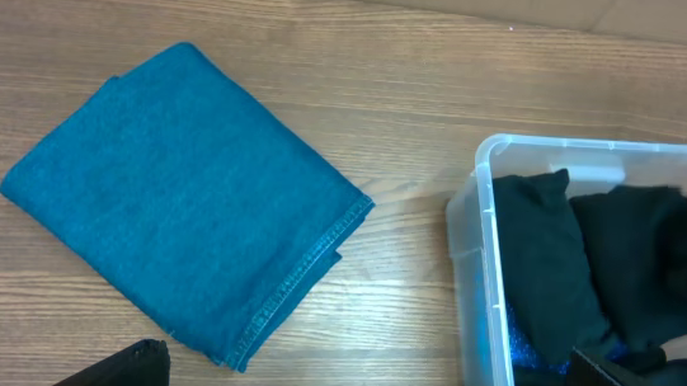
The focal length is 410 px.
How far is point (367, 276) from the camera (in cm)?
45.8
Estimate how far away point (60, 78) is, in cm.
45.9
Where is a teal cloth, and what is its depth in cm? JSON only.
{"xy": [186, 198], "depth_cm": 39.4}
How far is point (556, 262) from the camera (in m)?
0.409
